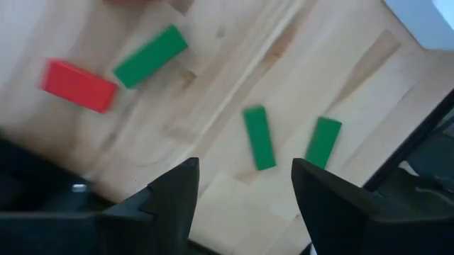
Input: If the green block seen at (150,55) were nudged slightly to the right from the camera's view, would the green block seen at (150,55) and the red block seen at (79,85) end up closer together or further apart? Format: JSON
Output: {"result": "further apart"}
Input: With the camera's rightward direction counted as positive, is the sideways correction the gripper needs to line up with the green block seen at (150,55) positive or negative? Format: JSON
Output: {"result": "negative"}
Input: Would nudging the red block seen at (79,85) a little to the left in the camera's view make the gap between the red block seen at (79,85) and the gripper larger or smaller? Format: JSON
Output: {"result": "larger"}
